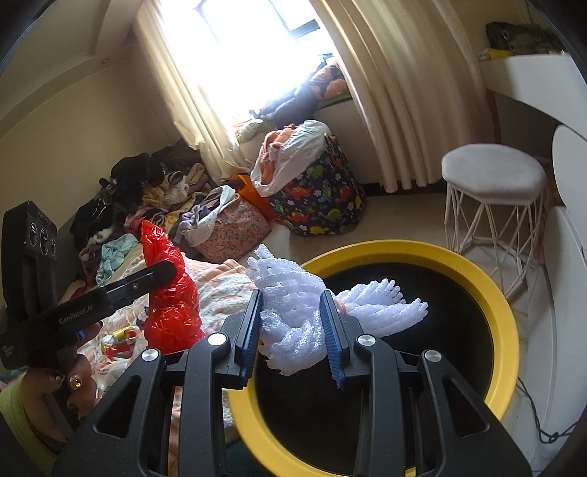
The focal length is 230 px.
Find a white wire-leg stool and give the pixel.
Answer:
(492, 176)

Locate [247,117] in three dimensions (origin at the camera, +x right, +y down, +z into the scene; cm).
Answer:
(-40.0, -112.7, 179.2)

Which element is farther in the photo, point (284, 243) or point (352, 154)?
point (284, 243)

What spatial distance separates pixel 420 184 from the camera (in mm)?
1020

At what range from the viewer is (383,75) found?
2.442 ft

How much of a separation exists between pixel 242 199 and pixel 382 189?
3.122ft

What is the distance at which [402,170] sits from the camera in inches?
40.11

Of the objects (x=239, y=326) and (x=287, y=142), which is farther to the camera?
(x=287, y=142)

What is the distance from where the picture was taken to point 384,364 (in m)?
0.063

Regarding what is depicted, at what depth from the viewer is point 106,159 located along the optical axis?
1.736 metres

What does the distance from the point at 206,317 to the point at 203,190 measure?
66.91 inches

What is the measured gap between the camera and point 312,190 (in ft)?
3.525

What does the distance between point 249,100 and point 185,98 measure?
579mm

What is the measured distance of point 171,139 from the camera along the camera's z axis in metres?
2.176

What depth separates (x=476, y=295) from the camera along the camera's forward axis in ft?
0.525

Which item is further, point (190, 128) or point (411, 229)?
point (190, 128)

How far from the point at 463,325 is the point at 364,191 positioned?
4.081ft

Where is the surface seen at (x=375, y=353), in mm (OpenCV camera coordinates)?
(30, 40, 69)
